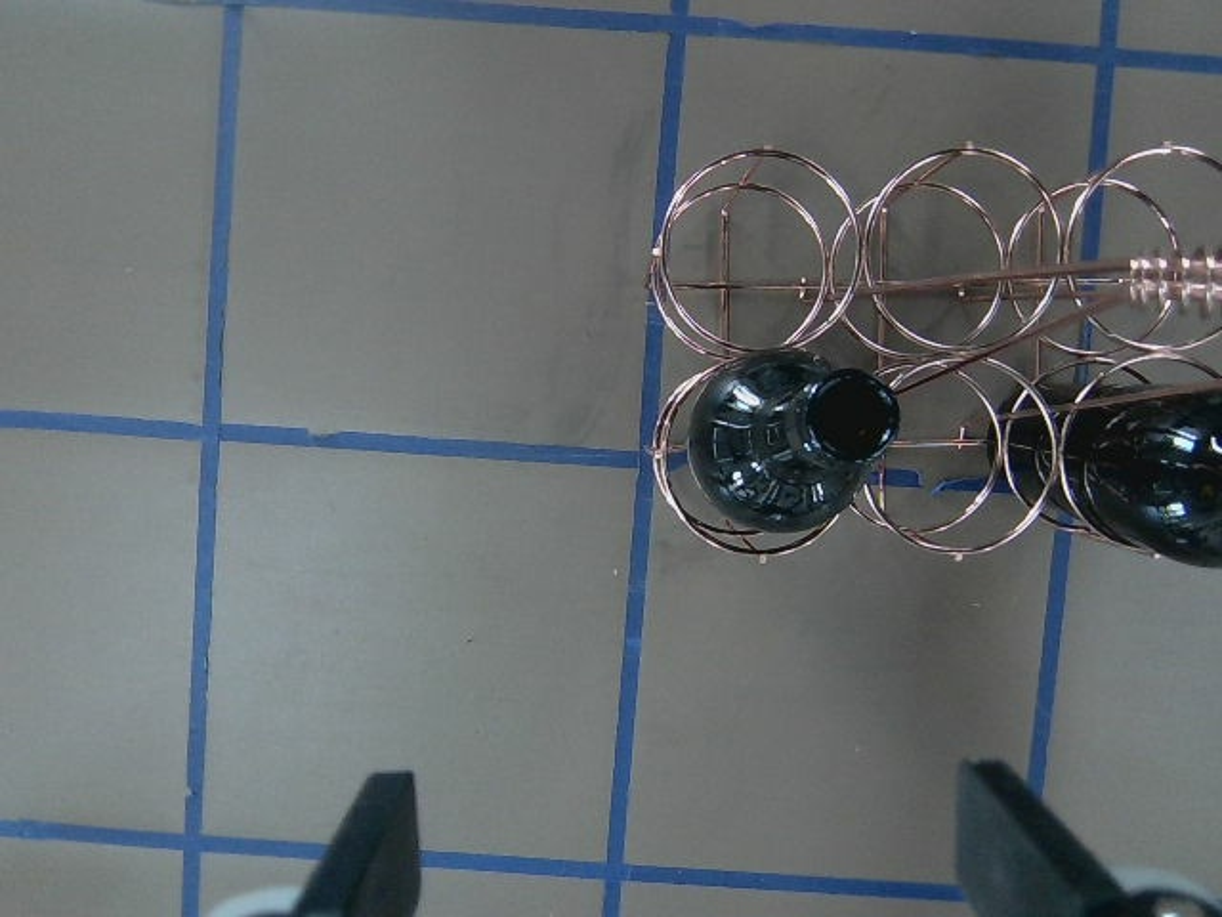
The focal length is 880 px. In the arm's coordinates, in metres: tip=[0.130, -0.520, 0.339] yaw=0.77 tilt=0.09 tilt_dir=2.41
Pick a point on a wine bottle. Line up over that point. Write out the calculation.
Wine bottle: pixel (787, 434)
Spot straight below the gripper: (643, 556)
Gap right in the picture ~ 0.041 m
Gap up in the picture ~ 0.065 m
Picture right, in the arm's axes = (cos(yaw), sin(yaw)) = (cos(0.77), sin(0.77)) = (0.718, 0.696)
Picture up, in the arm's axes = (-sin(yaw), cos(yaw)) = (-0.696, 0.718)
Move = gap right * picture right + gap up * picture up = 0.041 * (0.718, 0.696) + 0.065 * (-0.696, 0.718) = (-0.016, 0.075) m
Goal = tip + move = (0.130, -0.520) + (-0.016, 0.075) = (0.114, -0.445) m
Length of the move = sqrt((-0.016)**2 + 0.075**2) = 0.077 m
Lined up to begin with (within 0.02 m)? 0.077 >= 0.02, so no
